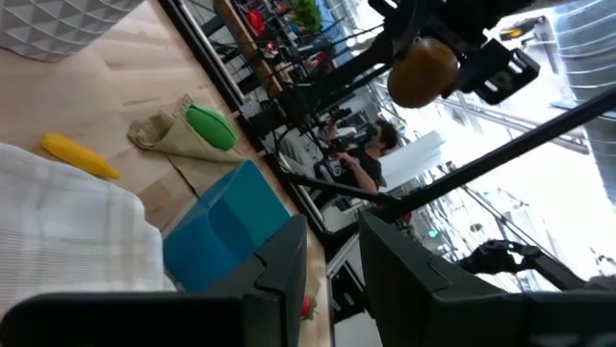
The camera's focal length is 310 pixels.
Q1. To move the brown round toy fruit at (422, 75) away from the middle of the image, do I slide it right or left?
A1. right

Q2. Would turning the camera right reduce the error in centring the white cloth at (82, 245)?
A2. no

